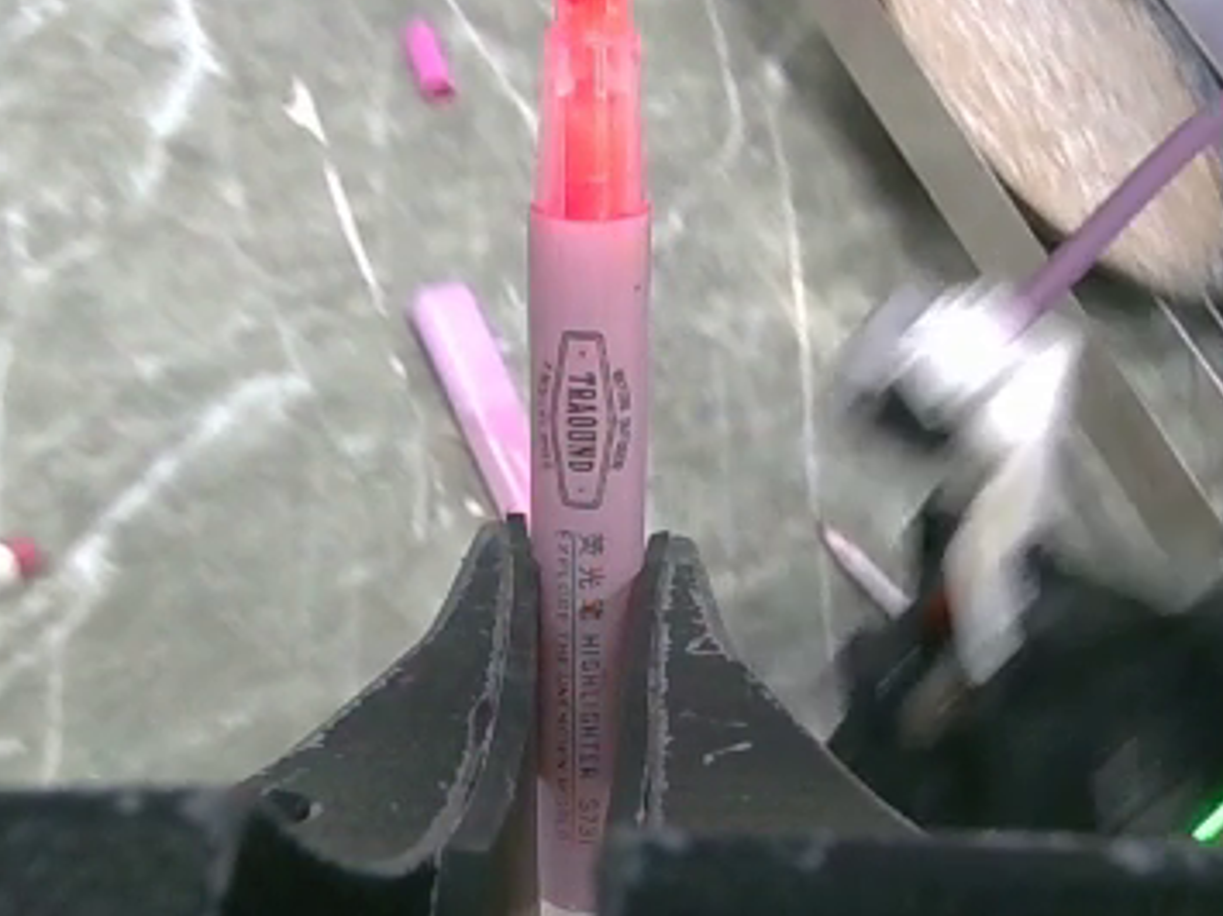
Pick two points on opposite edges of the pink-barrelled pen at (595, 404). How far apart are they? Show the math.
Actual size ≈ 1.0 cm
Endpoints: (532, 404), (645, 404)
Apparent size = 645 - 532 = 113 px
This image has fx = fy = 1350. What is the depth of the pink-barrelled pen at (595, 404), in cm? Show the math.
Depth = focal length × actual size / apparent size = 1350 × 1.0 / 113 = 11.9 cm
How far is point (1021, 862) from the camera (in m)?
0.033
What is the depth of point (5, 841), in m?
0.033
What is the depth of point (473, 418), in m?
0.455
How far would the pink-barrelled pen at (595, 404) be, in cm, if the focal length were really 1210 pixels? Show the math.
Depth = focal length × actual size / apparent size = 1210 × 1.0 / 113 = 10.7 cm
